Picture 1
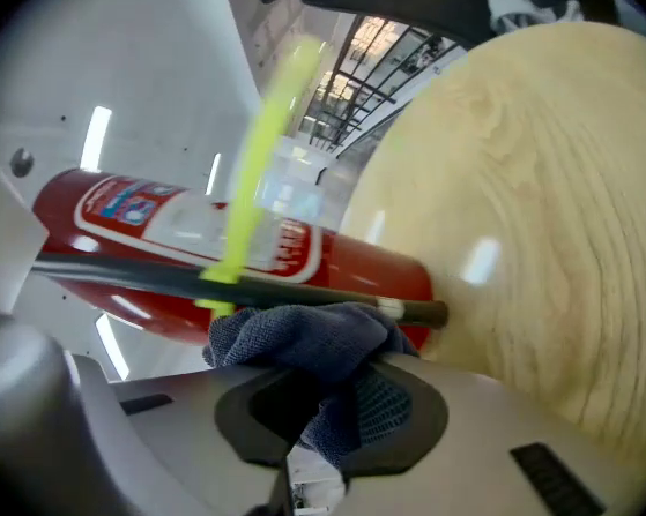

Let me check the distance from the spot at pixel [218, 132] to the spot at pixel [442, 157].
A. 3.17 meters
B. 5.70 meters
B
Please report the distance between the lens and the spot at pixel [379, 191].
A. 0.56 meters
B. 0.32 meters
B
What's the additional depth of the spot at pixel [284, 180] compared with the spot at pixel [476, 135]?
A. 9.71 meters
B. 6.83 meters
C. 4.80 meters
C
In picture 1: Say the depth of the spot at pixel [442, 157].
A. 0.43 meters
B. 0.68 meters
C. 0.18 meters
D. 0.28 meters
C
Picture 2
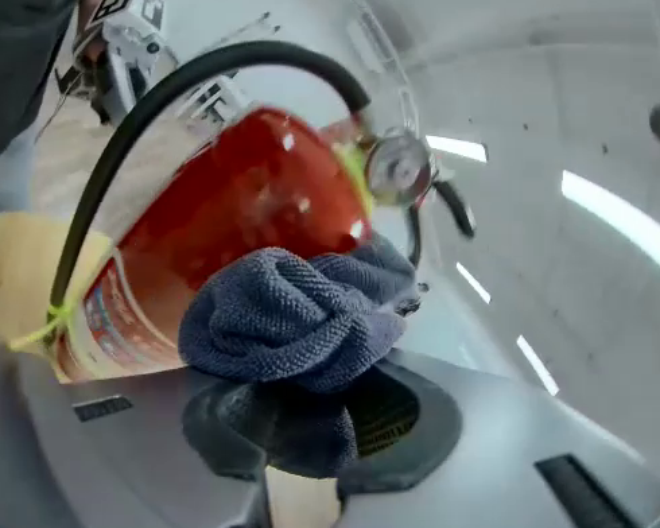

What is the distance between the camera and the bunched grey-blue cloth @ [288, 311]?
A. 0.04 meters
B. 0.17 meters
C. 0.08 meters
C
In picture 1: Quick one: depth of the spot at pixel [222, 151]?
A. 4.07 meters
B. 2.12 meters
A
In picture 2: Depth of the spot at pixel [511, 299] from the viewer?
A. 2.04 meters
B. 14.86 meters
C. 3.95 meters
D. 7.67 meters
C
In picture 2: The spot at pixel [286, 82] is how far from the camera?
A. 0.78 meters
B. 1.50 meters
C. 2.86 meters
C
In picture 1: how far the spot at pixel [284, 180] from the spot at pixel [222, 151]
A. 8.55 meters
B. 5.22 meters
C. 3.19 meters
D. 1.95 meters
D
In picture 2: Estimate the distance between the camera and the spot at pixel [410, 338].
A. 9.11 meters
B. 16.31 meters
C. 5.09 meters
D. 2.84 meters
C
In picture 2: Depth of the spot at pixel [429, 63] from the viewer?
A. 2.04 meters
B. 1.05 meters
A
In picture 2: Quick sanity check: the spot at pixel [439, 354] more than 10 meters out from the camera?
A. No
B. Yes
A
